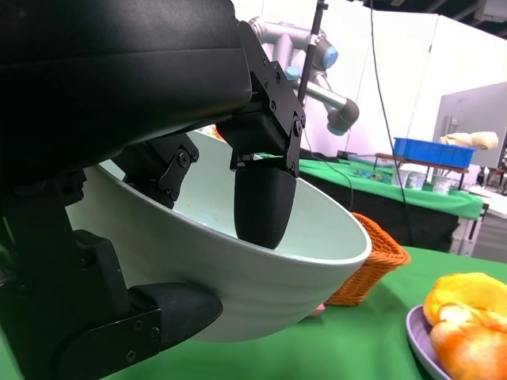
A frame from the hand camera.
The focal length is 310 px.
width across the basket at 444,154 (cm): 7.3
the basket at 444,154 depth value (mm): 1103
